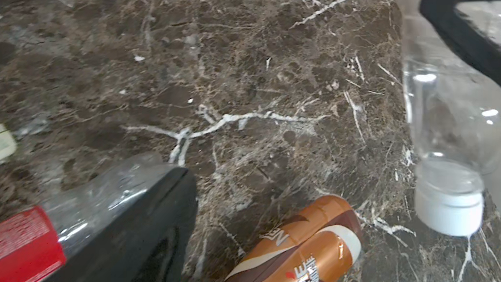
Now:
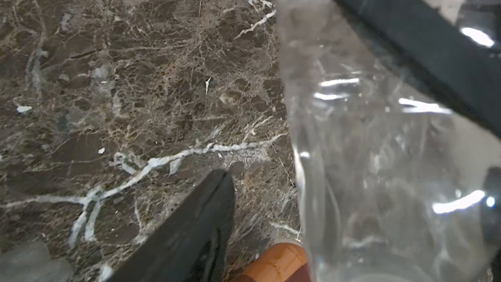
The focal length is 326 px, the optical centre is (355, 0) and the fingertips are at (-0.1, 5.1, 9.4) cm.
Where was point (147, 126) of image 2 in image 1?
[223, 88]
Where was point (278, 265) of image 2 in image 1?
[325, 209]
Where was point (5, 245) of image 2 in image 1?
[126, 156]
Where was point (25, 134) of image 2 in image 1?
[140, 78]
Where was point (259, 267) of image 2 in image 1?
[309, 210]
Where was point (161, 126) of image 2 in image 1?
[233, 90]
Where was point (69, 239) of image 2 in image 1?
[168, 163]
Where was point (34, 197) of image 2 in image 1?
[145, 126]
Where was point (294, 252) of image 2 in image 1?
[337, 202]
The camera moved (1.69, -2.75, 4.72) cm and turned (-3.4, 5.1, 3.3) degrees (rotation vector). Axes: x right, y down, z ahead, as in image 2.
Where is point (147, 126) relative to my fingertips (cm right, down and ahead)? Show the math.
Match in image 1: (223, 88)
Lens distortion: small
Without the rotation = (223, 88) rotated by (3.4, -5.1, -3.3) degrees = (195, 79)
Shift in x = 195 - 147 = 48 px
Pixels from centre = 195 - 355 = -160 px
Depth = (focal length × move right - pixels from centre × move ahead) / shift = (326 × 1.69 - (-160) × 4.72) / 48 = (550.94 - (-755.2)) / 48 = 1306.14 / 48 = 27.2 cm
Right of the camera ≈ -17.4 cm
Down from the camera ≈ 9.8 cm
From the fingertips = (right, down, depth) - fingertips = (-17.4, 9.8, 27.2) - (-0.1, 5.1, 9.4) = (-17.3, 4.7, 17.8) cm
Is that point where the fingertips would close? no
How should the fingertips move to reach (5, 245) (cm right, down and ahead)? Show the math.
Match in image 1: (126, 156)
Lens distortion: small
Without the rotation = (126, 156) rotated by (3.4, -5.1, -3.3) degrees = (97, 157)
Shift in x = 97 - 5 = 92 px
Pixels from centre = 97 - 355 = -258 px
Depth = (focal length × move right - pixels from centre × move ahead) / shift = (326 × 1.69 - (-258) × 4.72) / 92 = (550.94 - (-1217.76)) / 92 = 1768.7 / 92 = 19.2 cm
Right of the camera ≈ -20.8 cm
Down from the camera ≈ 13.5 cm
From the fingertips = (right, down, depth) - fingertips = (-20.8, 13.5, 19.2) - (-0.1, 5.1, 9.4) = (-20.7, 8.4, 9.8) cm
Is that point where the fingertips would close? no
